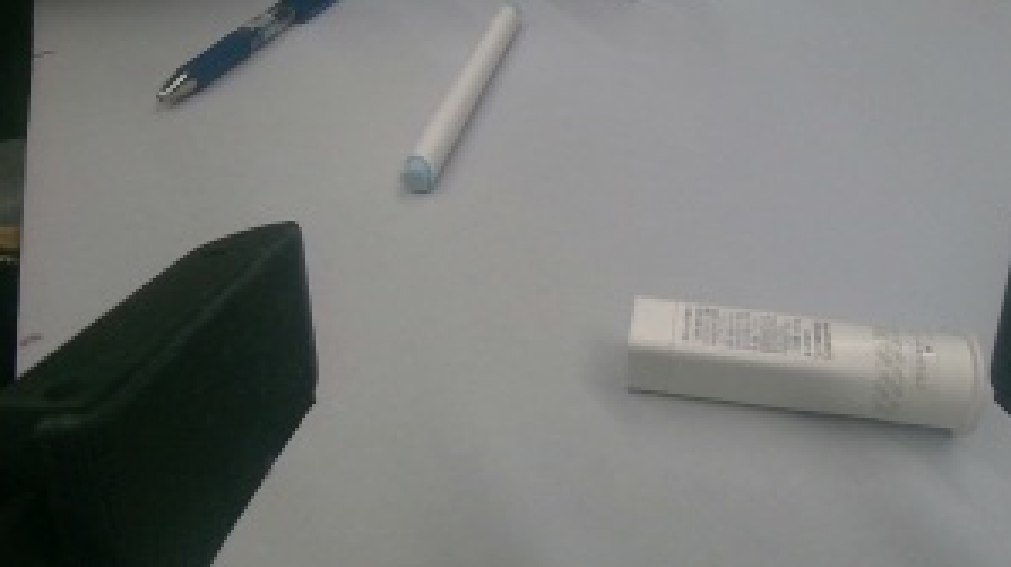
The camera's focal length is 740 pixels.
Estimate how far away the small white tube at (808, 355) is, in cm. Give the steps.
True size ≈ 2.5 cm
Edge pixels: (801, 412), (813, 318)
Size in pixels = sqrt((813 - 801)^2 + (412 - 318)^2) = 95 px
Distance = focal length * true size / size in pixels = 740 * 2.5 / 95 = 19.5 cm
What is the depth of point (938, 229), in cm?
26.2
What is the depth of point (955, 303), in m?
0.233
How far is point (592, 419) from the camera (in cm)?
19.6
